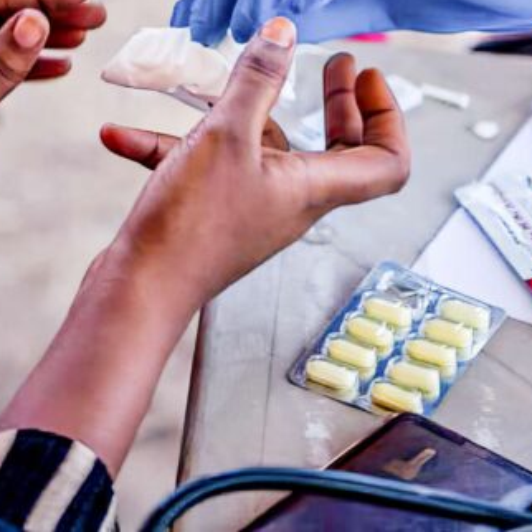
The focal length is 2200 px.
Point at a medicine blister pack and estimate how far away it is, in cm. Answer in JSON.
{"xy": [397, 342], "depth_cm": 90.4}
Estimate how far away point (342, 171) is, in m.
0.87
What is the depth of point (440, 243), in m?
0.96
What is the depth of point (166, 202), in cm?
83.8
